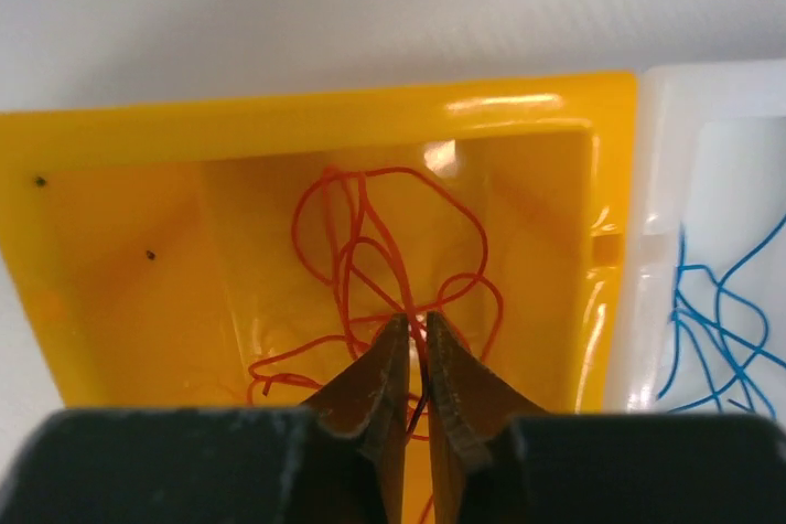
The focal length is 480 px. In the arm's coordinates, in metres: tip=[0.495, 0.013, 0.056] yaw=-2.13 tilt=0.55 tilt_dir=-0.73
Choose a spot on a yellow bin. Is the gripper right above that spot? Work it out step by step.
Yellow bin: pixel (139, 195)
Going straight down, the gripper lands at: (409, 283)
Offset right in the image ≈ -0.068 m
Offset up in the image ≈ 0.045 m
Image right, in the arm's axes = (cos(yaw), sin(yaw)) = (cos(-2.13), sin(-2.13)) = (-0.531, -0.848)
Image up, in the arm's axes = (-sin(yaw), cos(yaw)) = (0.848, -0.531)
Move = offset right * image right + offset up * image up = -0.068 * (-0.531, -0.848) + 0.045 * (0.848, -0.531) = (0.074, 0.034) m
Target = tip + move = (0.495, 0.013) + (0.074, 0.034) = (0.569, 0.047) m
Distance to move = sqrt(0.074^2 + 0.034^2) = 0.081 m
Lined up (within 0.02 m)? 0.081 >= 0.02, so no
